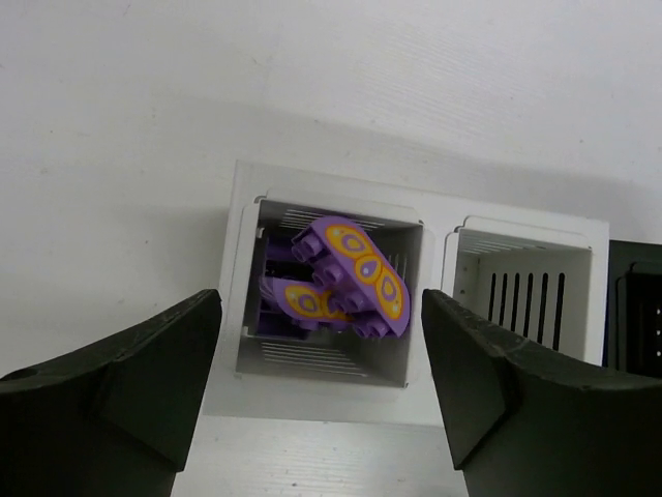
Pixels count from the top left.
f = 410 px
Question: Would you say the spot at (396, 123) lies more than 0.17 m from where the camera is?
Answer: Yes.

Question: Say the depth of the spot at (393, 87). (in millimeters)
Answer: 327 mm.

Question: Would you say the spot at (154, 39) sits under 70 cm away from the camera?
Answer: Yes.

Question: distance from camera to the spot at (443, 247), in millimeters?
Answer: 186 mm.

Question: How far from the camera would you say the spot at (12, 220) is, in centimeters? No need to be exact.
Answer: 27 cm.

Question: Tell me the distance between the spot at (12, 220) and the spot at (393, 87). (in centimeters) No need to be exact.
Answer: 29 cm.

